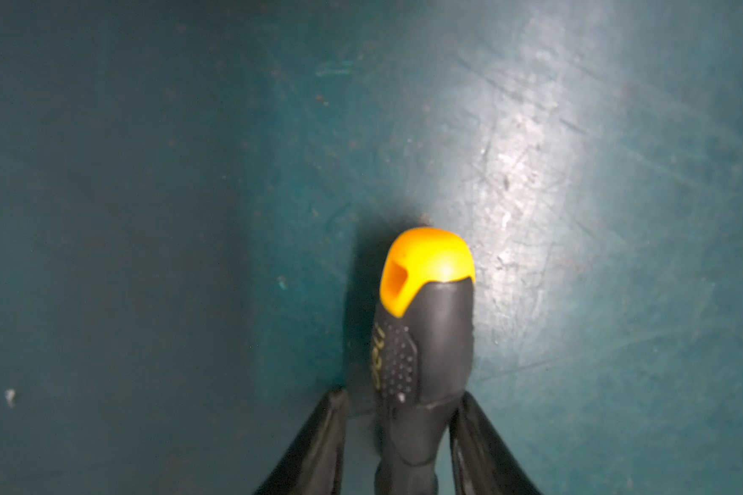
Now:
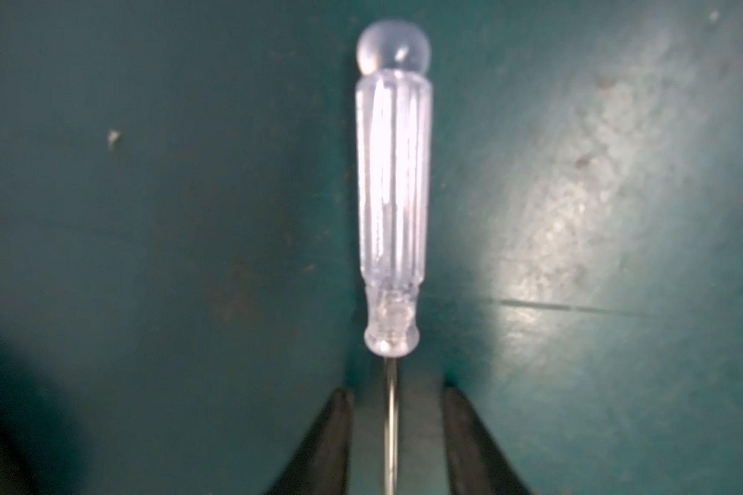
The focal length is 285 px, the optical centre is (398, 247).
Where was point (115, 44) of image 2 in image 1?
out of view
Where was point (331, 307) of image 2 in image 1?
[276, 449]
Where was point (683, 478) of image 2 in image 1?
[610, 461]
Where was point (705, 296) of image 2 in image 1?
[564, 328]
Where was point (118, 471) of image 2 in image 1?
out of view
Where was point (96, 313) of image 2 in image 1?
out of view
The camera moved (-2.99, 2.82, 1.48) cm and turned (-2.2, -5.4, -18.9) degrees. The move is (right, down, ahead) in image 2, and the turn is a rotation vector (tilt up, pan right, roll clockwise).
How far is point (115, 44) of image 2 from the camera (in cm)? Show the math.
In image 1: out of view, so can't triangulate
Estimated depth: about 7.6 cm
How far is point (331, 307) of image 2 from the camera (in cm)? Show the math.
In image 1: (276, 449)
Lens distortion: small, but non-square pixels can throw off triangulation
Estimated depth: about 9.1 cm
